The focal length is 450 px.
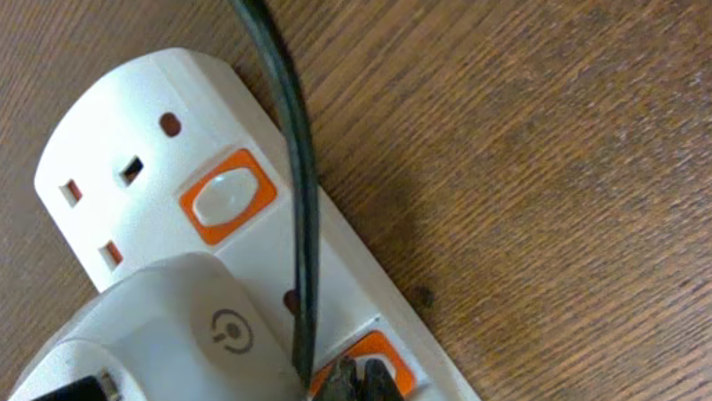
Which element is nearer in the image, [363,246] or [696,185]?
[696,185]

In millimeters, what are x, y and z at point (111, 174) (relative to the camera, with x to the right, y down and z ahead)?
(-65, -7, 121)

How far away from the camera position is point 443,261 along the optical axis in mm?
115

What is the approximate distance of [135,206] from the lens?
0.118 meters

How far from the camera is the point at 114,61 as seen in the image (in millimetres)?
155

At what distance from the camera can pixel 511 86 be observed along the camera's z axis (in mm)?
106

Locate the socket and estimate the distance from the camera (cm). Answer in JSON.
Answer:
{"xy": [161, 161], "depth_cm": 11.5}

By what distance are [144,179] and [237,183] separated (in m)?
0.026

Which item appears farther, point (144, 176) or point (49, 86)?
point (49, 86)

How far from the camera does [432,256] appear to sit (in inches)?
4.56

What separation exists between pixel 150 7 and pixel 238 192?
0.080m

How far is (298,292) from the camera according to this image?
0.332ft

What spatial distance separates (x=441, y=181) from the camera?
11.4 cm

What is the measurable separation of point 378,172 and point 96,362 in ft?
0.248

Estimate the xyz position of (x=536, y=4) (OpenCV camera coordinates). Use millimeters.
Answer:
(42, -45, 103)

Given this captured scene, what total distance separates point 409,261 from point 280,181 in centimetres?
3.9

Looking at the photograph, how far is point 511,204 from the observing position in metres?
0.108

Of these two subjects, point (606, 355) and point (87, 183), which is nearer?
point (606, 355)
